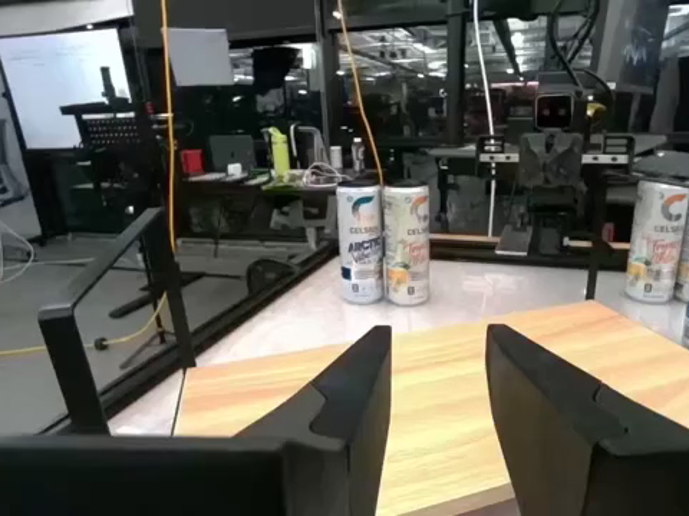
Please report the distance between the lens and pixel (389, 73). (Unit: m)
3.49 m
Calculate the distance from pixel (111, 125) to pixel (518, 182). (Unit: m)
2.43 m
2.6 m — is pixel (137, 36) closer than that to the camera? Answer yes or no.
No
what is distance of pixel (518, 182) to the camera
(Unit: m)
0.55 m
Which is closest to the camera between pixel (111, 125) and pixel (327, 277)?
Pixel (327, 277)
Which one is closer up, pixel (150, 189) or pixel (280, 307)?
Pixel (280, 307)
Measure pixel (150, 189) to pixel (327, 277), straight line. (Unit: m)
2.07 m
